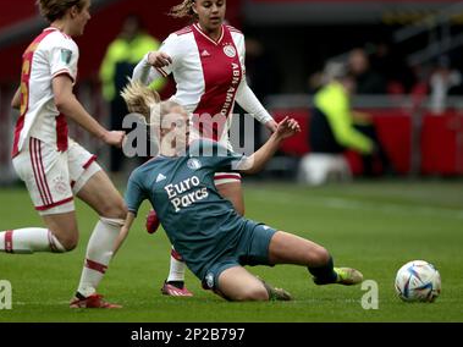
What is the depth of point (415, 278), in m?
9.812
